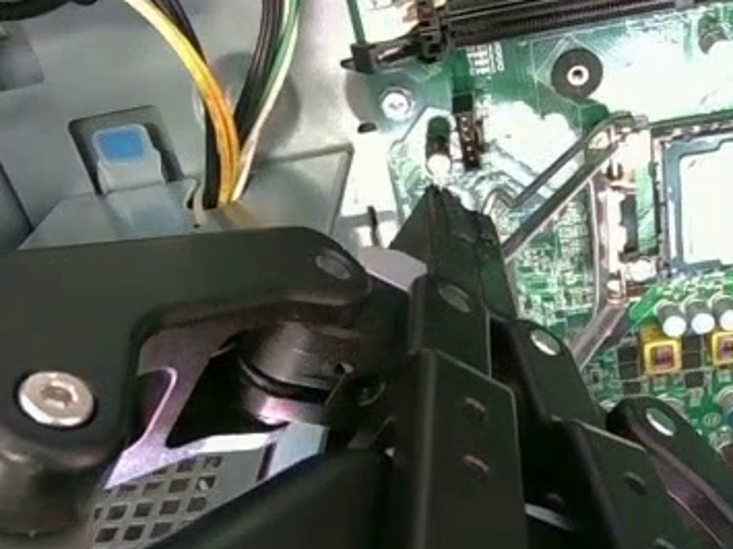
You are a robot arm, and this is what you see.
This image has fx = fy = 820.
Input: Which of point column 459, row 236 and point column 374, row 52 is at the greater distance from the camera?
Options: point column 459, row 236 | point column 374, row 52
Output: point column 374, row 52
Input: Which has the lower depth value, point column 34, row 141 or point column 93, row 391?
Options: point column 93, row 391 | point column 34, row 141
Output: point column 93, row 391
Input: Can you tell how far point column 508, row 3 is from the camera?
Options: 12.8 centimeters | 18.1 centimeters | 25.8 centimeters | 9.0 centimeters
Output: 18.1 centimeters
Input: In the actual world, point column 93, row 391 is how far from point column 380, row 186?
Options: 5.8 centimeters | 15.3 centimeters | 9.4 centimeters
Output: 15.3 centimeters
